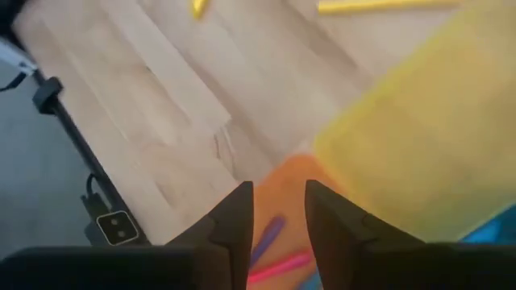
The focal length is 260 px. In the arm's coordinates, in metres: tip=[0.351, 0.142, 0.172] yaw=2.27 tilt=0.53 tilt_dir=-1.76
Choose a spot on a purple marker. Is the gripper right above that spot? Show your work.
Purple marker: pixel (272, 229)
Spot straight below the gripper: (324, 171)
Error right in the image ≈ -0.057 m
Error up in the image ≈ -0.066 m
Image right, in the arm's axes = (cos(yaw), sin(yaw)) = (cos(2.27), sin(2.27)) = (-0.644, 0.765)
Image up, in the arm's axes = (-sin(yaw), cos(yaw)) = (-0.765, -0.644)
Move = error right × image right + error up × image up = -0.057 × (-0.644, 0.765) + (-0.066) × (-0.765, -0.644) = (0.087, -0.001) m
Target = tip + move = (0.351, 0.142) + (0.087, -0.001) = (0.438, 0.141) m
Distance to move = √(0.087² + (-0.001)²) = 0.087 m
Lined up (within 0.02 m)? 0.087 ≥ 0.02, so no
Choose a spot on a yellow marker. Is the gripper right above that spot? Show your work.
Yellow marker: pixel (197, 11)
Spot straight below the gripper: (324, 171)
Error right in the image ≈ -0.155 m
Error up in the image ≈ 0.201 m
Image right, in the arm's axes = (cos(yaw), sin(yaw)) = (cos(2.27), sin(2.27)) = (-0.644, 0.765)
Image up, in the arm's axes = (-sin(yaw), cos(yaw)) = (-0.765, -0.644)
Move = error right × image right + error up × image up = -0.155 × (-0.644, 0.765) + 0.201 × (-0.765, -0.644) = (-0.054, -0.248) m
Target = tip + move = (0.351, 0.142) + (-0.054, -0.248) = (0.297, -0.106) m
Distance to move = √((-0.054)² + (-0.248)²) = 0.254 m
Lined up (within 0.02 m)? 0.254 ≥ 0.02, so no
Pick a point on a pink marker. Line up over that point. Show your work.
Pink marker: pixel (300, 258)
Spot straight below the gripper: (324, 171)
Error right in the image ≈ -0.025 m
Error up in the image ≈ -0.094 m
Image right, in the arm's axes = (cos(yaw), sin(yaw)) = (cos(2.27), sin(2.27)) = (-0.644, 0.765)
Image up, in the arm's axes = (-sin(yaw), cos(yaw)) = (-0.765, -0.644)
Move = error right × image right + error up × image up = -0.025 × (-0.644, 0.765) + (-0.094) × (-0.765, -0.644) = (0.088, 0.041) m
Target = tip + move = (0.351, 0.142) + (0.088, 0.041) = (0.439, 0.183) m
Distance to move = √(0.088² + 0.041²) = 0.097 m
Lined up before the move (within 0.02 m)? 0.097 ≥ 0.02, so no
